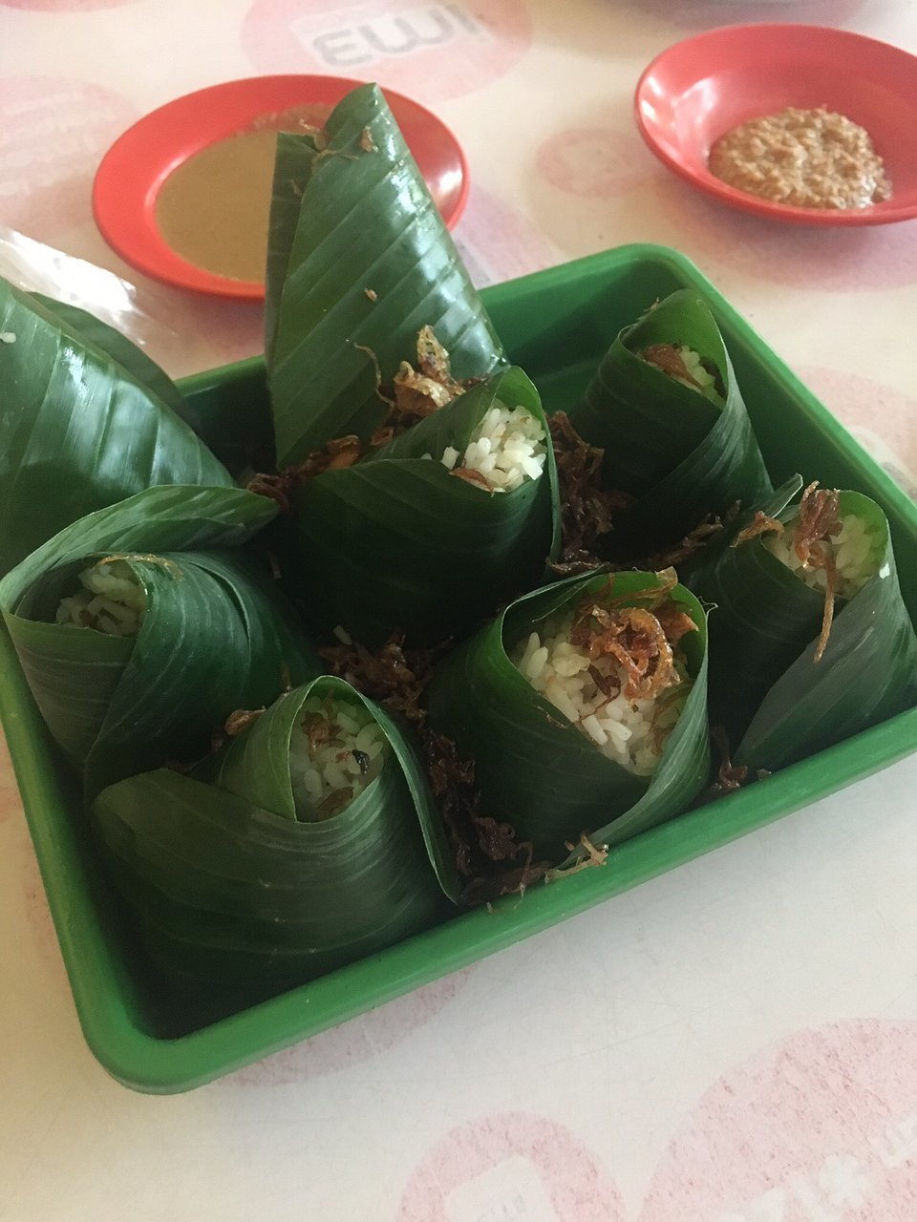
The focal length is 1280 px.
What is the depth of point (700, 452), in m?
0.299
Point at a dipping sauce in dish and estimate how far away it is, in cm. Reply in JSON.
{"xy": [803, 160], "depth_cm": 44.6}
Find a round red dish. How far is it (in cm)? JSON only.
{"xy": [225, 120], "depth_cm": 44.8}
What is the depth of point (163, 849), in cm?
25.1
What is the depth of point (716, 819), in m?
0.263
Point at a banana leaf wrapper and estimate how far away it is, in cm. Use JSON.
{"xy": [357, 279], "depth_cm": 31.0}
